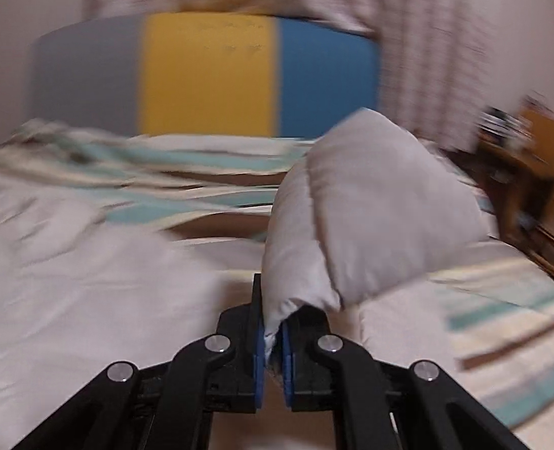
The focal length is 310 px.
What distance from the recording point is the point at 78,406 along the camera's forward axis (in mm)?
53

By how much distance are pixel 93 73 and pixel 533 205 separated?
203.2 cm

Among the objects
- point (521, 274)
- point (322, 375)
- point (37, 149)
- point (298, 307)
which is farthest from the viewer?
point (37, 149)

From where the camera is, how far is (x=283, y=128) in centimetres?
88.3

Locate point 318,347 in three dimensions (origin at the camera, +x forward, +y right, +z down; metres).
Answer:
(0.081, 0.012, 0.034)

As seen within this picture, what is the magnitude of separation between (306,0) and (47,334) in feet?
3.386

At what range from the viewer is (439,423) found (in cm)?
5.3

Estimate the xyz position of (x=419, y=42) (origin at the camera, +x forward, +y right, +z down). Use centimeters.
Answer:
(92.0, 53.8, -66.7)

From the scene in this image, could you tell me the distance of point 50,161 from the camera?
595mm

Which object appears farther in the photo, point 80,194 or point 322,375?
point 80,194

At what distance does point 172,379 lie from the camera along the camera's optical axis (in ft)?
0.221

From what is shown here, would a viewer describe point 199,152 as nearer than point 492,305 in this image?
No

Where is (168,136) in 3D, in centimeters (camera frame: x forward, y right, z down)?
(78.0, -29.3, -23.6)

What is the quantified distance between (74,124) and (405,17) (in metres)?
1.147

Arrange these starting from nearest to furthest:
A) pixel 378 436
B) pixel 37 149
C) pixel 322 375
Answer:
pixel 378 436, pixel 322 375, pixel 37 149

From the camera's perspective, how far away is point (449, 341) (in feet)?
0.873

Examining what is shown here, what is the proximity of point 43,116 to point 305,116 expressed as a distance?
790 mm

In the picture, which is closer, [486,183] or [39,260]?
[39,260]

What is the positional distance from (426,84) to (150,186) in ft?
3.510

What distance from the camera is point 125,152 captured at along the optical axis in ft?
2.325

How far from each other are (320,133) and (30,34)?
1173mm

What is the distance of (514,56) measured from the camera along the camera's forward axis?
4.053ft

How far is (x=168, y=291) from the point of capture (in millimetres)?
264
